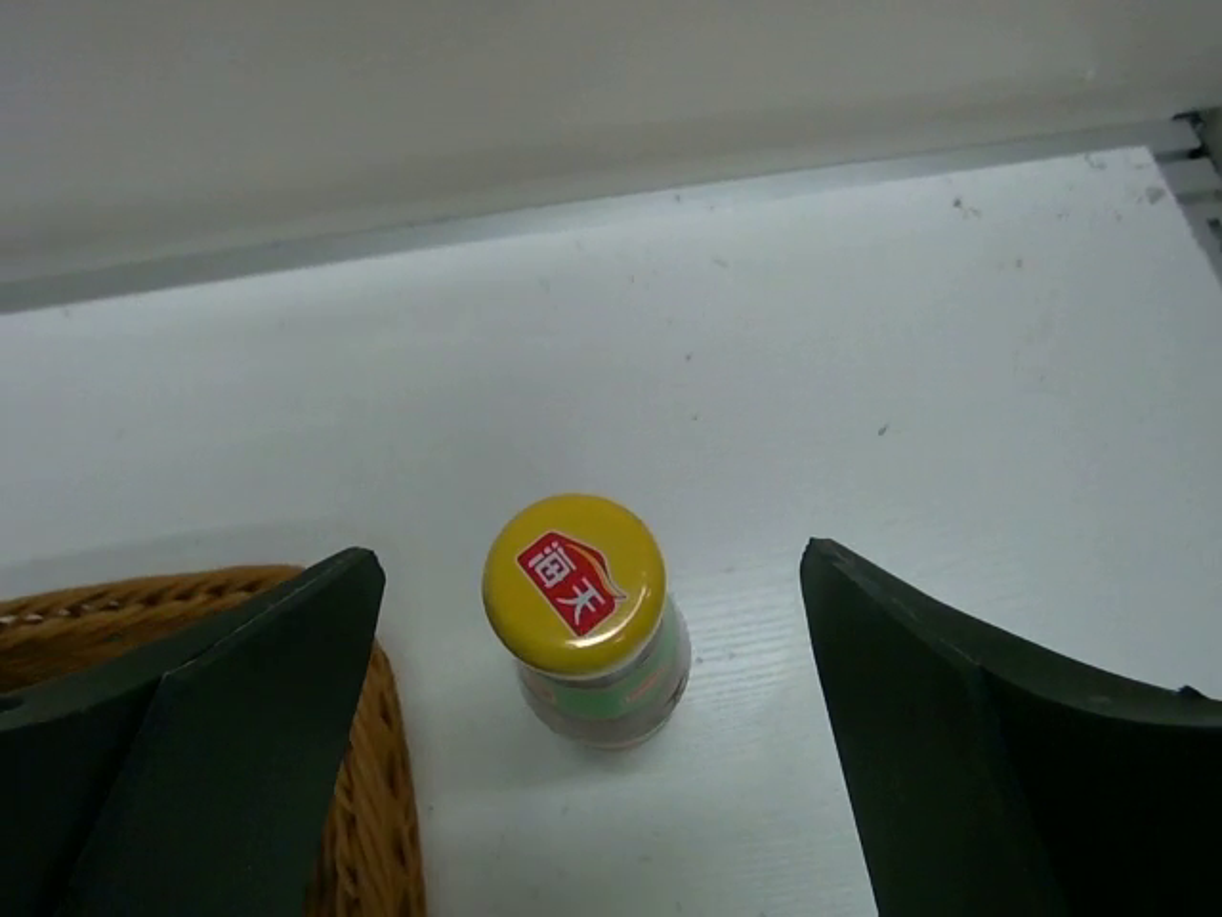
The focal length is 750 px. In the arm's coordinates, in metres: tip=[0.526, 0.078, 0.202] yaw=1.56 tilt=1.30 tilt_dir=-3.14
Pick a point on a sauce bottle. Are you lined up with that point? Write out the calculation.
Sauce bottle: pixel (583, 621)
Spot straight below the gripper: (589, 562)
Gap right in the picture ≈ 0.000 m
Gap up in the picture ≈ -0.015 m
Picture right, in the arm's axes = (cos(yaw), sin(yaw)) = (cos(1.56), sin(1.56)) = (0.011, 1.000)
Picture up, in the arm's axes = (-sin(yaw), cos(yaw)) = (-1.000, 0.011)
Move = gap right · picture right + gap up · picture up = 0.000 · (0.011, 1.000) + (-0.015) · (-1.000, 0.011) = (0.015, 0.000) m
New position = tip + move = (0.526, 0.078) + (0.015, 0.000) = (0.541, 0.078) m
Distance to move = √(0.015² + 0.000²) = 0.015 m
Lined up (within 0.02 m)? 0.015 < 0.02, so yes
